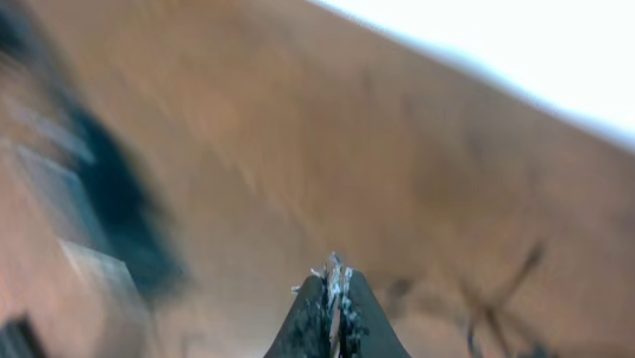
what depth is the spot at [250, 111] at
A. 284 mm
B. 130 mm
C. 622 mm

C

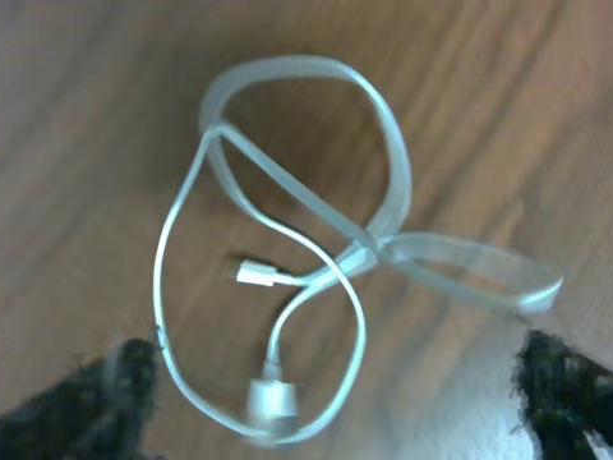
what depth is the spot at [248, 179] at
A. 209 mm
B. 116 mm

A

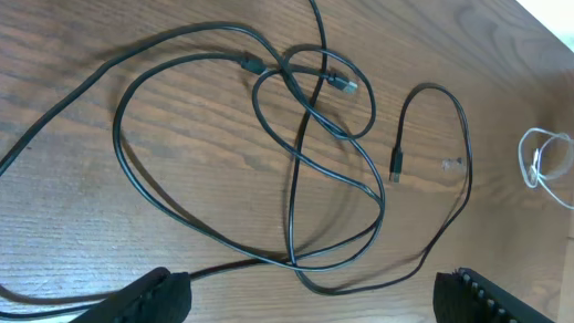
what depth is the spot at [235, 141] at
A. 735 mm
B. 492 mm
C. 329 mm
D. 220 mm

C

